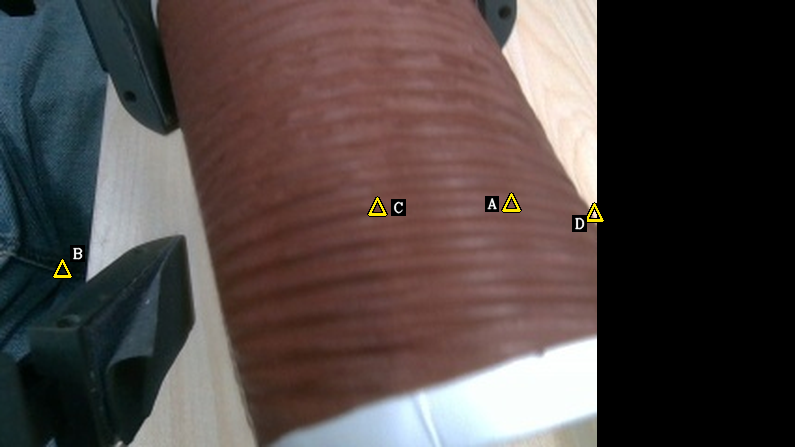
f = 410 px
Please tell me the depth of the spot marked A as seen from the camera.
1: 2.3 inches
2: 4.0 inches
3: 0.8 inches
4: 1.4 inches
1
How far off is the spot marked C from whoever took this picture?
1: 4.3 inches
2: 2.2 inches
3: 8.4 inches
2
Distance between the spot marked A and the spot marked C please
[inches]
0.8 inches
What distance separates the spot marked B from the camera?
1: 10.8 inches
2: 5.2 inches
1
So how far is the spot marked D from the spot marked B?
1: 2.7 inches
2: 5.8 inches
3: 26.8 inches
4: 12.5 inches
4
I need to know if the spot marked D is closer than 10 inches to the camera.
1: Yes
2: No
1
